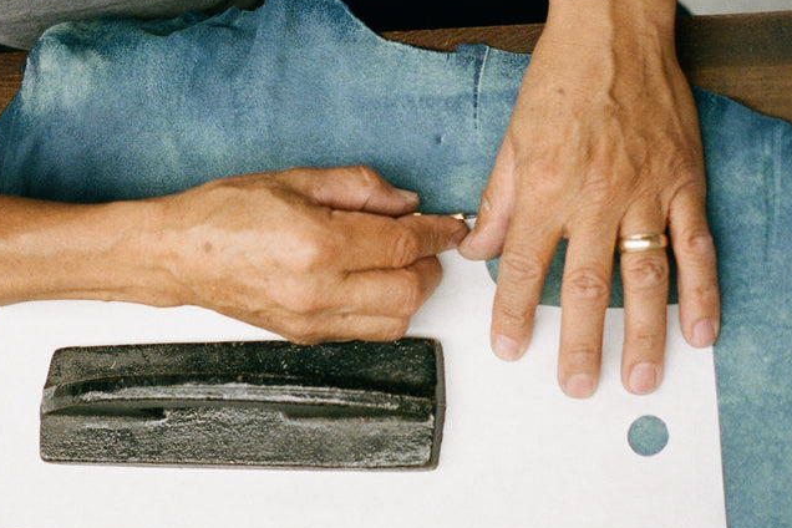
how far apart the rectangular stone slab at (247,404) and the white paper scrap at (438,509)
My estimate is 9.6 centimeters.
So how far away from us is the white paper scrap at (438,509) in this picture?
About 47.8 centimeters.
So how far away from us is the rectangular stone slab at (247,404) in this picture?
It's roughly 50.3 centimeters from the lens.
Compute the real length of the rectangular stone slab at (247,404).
18.4 centimeters, roughly.
